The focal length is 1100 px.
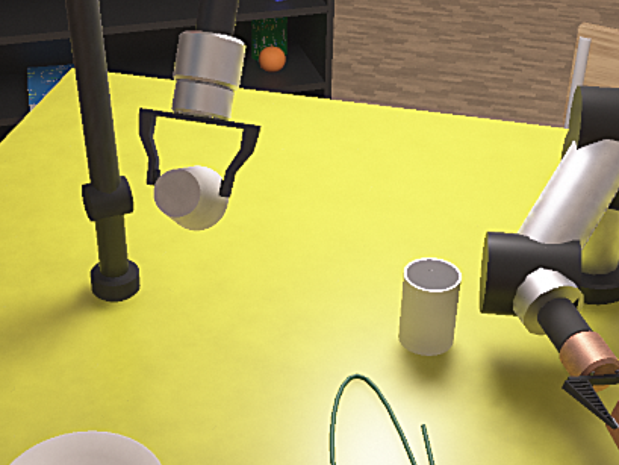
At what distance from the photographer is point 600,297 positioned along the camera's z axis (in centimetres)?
156.7

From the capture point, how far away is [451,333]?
4.844ft

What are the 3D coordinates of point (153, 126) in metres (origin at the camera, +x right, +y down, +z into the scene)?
(-0.164, -0.112, 1.159)

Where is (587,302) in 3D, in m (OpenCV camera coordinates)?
(0.397, 0.099, 1.573)

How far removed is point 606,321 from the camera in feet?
5.075

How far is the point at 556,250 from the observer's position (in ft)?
4.562

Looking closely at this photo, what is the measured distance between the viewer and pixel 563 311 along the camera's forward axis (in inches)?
52.97

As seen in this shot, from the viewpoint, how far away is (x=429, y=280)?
1.498 metres

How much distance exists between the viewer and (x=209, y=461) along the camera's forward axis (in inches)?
51.38

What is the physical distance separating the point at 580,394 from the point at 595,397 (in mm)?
20

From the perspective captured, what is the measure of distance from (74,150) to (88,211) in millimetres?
452

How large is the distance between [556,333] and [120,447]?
541 millimetres

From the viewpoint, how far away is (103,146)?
1443 millimetres

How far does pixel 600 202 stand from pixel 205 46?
590mm
